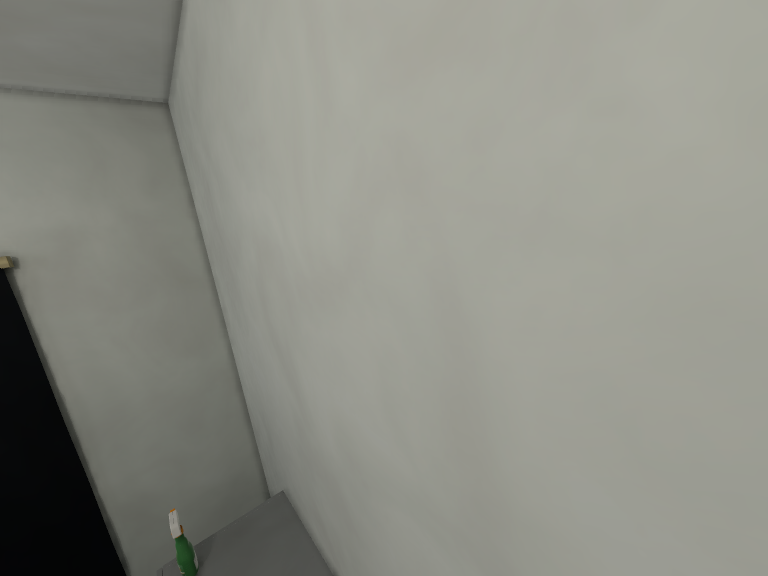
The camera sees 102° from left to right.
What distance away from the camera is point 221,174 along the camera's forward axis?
94.9 cm

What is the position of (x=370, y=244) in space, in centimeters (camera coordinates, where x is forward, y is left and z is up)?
(41.8, 1.8, 5.9)

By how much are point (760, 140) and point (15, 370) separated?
1880mm

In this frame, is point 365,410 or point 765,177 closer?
point 765,177

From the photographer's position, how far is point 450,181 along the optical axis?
29.1 centimetres

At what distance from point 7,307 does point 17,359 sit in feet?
0.644

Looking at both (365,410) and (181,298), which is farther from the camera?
(181,298)

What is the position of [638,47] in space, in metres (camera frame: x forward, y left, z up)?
(0.172, -0.141, 0.133)

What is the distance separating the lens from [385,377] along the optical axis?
46.9 centimetres

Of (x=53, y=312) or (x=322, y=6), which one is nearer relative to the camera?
(x=322, y=6)

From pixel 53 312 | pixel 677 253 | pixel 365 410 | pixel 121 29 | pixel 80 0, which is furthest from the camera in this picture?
pixel 53 312

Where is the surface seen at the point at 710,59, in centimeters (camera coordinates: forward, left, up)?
(15.3, -16.1, 11.3)

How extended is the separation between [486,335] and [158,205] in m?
1.615

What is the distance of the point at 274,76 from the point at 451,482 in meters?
0.676

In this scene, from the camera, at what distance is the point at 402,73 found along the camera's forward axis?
306 mm

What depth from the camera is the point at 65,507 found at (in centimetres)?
126.0

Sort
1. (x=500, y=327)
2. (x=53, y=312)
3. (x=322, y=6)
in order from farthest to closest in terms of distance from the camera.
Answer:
(x=53, y=312)
(x=322, y=6)
(x=500, y=327)

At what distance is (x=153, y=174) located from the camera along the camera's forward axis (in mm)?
1375

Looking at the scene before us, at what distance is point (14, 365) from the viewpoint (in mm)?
1149

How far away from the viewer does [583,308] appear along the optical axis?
0.742ft

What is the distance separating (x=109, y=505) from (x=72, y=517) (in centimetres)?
11.8

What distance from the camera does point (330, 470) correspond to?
79.3 centimetres

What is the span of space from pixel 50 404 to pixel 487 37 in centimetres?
181.1
